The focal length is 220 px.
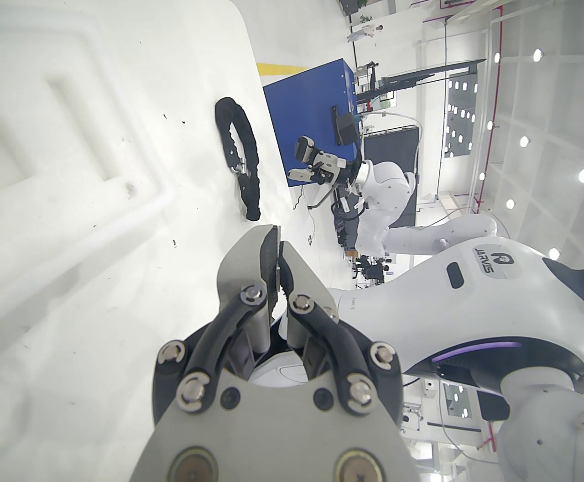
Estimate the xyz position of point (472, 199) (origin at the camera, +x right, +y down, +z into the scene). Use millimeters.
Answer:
(5329, -1238, 5747)

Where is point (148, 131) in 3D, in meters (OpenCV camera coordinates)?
(-0.179, -0.155, 0.289)

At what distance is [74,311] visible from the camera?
204 millimetres

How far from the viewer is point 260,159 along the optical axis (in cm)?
58.2

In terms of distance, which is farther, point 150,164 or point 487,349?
point 487,349

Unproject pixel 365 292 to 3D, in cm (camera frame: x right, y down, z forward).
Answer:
(22.3, 12.4, 56.2)

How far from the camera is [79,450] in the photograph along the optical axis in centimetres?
18.8

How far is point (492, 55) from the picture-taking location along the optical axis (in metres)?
4.295

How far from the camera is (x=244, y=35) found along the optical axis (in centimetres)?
52.8

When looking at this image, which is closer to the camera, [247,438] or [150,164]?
[247,438]

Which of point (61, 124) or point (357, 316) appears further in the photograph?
point (357, 316)

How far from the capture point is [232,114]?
444mm

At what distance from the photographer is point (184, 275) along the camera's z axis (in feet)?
1.098

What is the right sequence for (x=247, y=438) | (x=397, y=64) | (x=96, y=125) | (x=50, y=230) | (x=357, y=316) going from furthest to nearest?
(x=397, y=64)
(x=357, y=316)
(x=96, y=125)
(x=50, y=230)
(x=247, y=438)

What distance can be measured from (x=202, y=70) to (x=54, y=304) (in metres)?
0.433

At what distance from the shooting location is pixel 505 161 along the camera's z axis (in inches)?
183.88

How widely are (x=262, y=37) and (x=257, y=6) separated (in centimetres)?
30.4

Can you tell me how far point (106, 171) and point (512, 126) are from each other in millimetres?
7111

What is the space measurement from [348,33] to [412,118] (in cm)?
270.3

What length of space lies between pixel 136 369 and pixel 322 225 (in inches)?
144.08

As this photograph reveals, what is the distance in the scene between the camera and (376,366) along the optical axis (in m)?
0.069

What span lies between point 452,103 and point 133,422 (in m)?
7.439

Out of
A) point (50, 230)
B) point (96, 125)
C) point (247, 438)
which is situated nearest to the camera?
point (247, 438)
